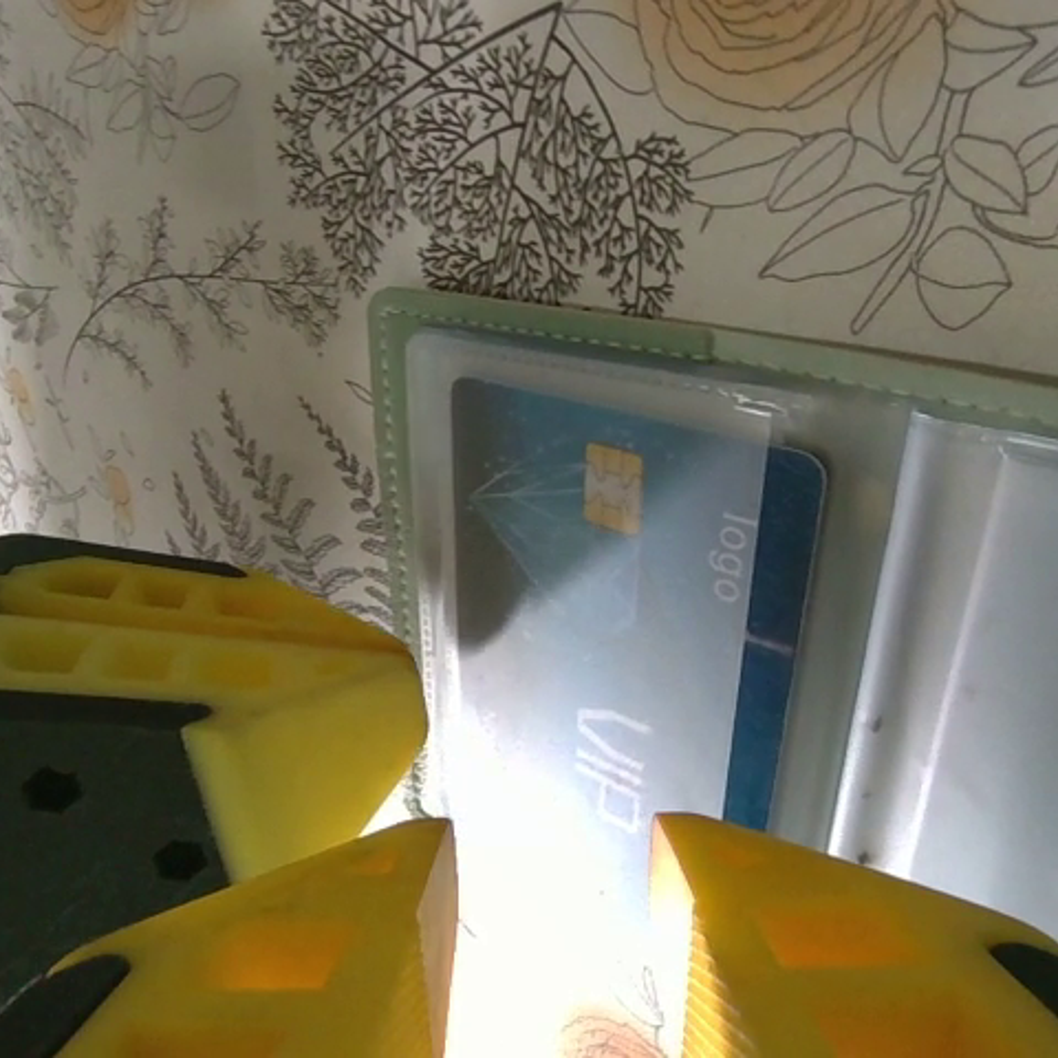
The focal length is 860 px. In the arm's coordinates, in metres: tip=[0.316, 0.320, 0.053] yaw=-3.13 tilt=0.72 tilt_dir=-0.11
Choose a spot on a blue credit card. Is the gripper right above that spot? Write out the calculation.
Blue credit card: pixel (633, 549)
Spot straight below the gripper: (701, 733)
Error right in the picture ≈ -0.012 m
Error up in the picture ≈ 0.023 m
Picture right, in the arm's axes = (cos(yaw), sin(yaw)) = (cos(-3.13), sin(-3.13)) = (-1.000, -0.012)
Picture up, in the arm's axes = (-sin(yaw), cos(yaw)) = (0.012, -1.000)
Move = error right · picture right + error up · picture up = -0.012 · (-1.000, -0.012) + 0.023 · (0.012, -1.000) = (0.012, -0.023) m
Goal = tip + move = (0.316, 0.320) + (0.012, -0.023) = (0.328, 0.297) m
Distance to move = √(0.012² + (-0.023)²) = 0.026 m
Lined up (within 0.02 m)? 0.026 ≥ 0.02, so no
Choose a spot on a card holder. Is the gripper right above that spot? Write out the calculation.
Card holder: pixel (1015, 655)
Spot straight below the gripper: (701, 733)
Error right in the picture ≈ 0.034 m
Error up in the picture ≈ 0.022 m
Picture right, in the arm's axes = (cos(yaw), sin(yaw)) = (cos(-3.13), sin(-3.13)) = (-1.000, -0.012)
Picture up, in the arm's axes = (-sin(yaw), cos(yaw)) = (0.012, -1.000)
Move = error right · picture right + error up · picture up = 0.034 · (-1.000, -0.012) + 0.022 · (0.012, -1.000) = (-0.034, -0.022) m
Goal = tip + move = (0.316, 0.320) + (-0.034, -0.022) = (0.282, 0.298) m
Distance to move = √((-0.034)² + (-0.022)²) = 0.040 m
Lined up (within 0.02 m)? 0.040 ≥ 0.02, so no
